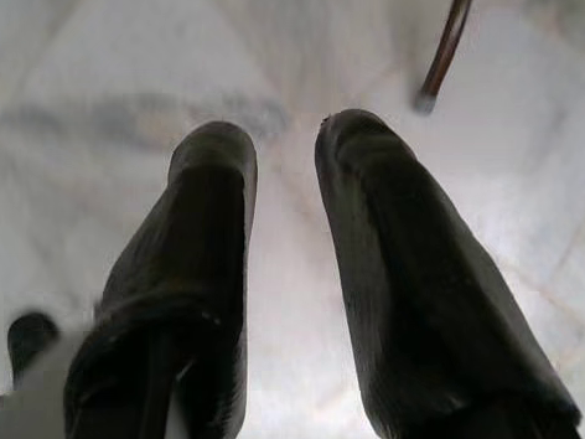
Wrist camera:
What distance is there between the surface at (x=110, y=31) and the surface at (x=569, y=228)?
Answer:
roughly 65 cm
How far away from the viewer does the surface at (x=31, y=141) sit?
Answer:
roughly 63 cm
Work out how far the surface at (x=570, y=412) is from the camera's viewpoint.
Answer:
roughly 10 cm
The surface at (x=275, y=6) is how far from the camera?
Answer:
roughly 62 cm
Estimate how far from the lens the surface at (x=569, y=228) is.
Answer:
roughly 67 cm
